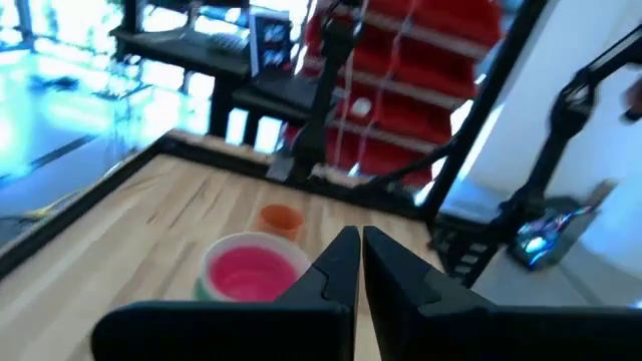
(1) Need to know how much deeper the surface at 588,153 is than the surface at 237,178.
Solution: 1.98 metres
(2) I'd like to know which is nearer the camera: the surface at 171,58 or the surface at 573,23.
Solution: the surface at 171,58
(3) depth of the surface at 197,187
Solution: 0.79 metres
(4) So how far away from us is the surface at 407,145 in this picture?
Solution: 2.29 metres
